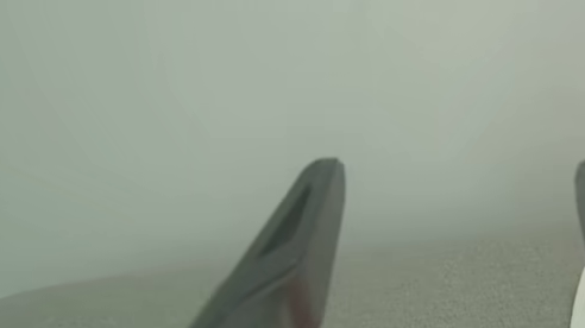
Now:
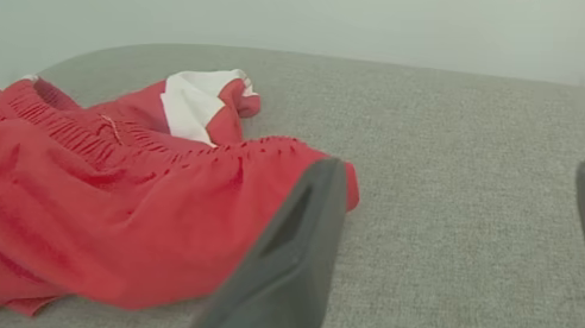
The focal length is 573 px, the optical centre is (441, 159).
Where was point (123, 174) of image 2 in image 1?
out of view
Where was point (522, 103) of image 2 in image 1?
[466, 307]
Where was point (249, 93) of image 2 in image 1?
out of view
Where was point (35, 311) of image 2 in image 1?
out of view
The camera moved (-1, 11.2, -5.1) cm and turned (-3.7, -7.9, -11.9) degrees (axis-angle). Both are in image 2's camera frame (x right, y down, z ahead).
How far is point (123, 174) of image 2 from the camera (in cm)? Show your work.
In image 1: out of view, so can't triangulate
Depth by eye ≈ 24.0 cm
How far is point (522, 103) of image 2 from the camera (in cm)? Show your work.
In image 1: (466, 307)
Lens distortion: small
With the camera's turn undone = (466, 307) rotated by (3.7, 7.9, 11.9) degrees = (517, 280)
Disparity in y = 280 − 103 = 177 px
Pixels from centre = 280 − 159 = 121 px
Depth = (focal length × move down − pixels from centre × move ahead) ÷ disparity = (573 × 11.2 − 121 × (-5.1)) ÷ 177 = (6417.6 − (-617.1)) ÷ 177 = 7034.7 ÷ 177 = 39.7 cm
